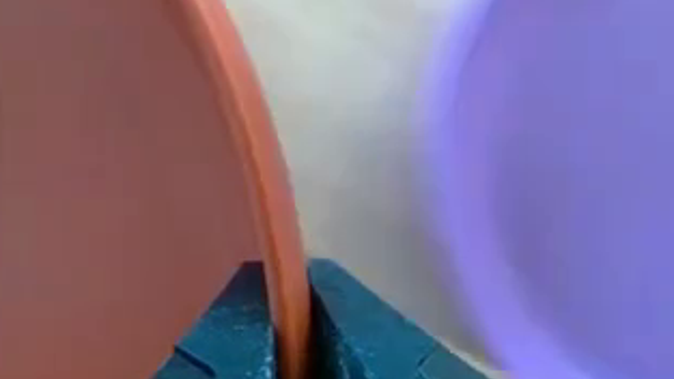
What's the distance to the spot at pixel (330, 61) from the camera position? 233 millimetres
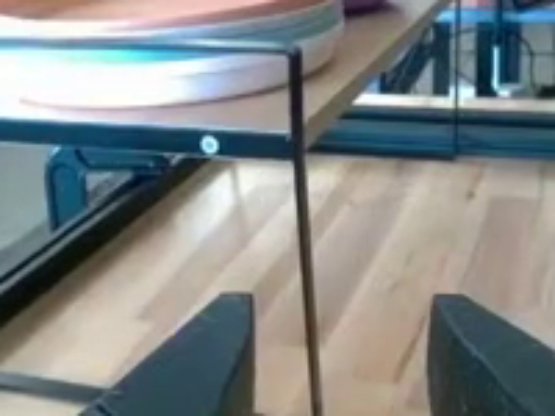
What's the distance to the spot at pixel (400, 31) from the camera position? 523 millimetres
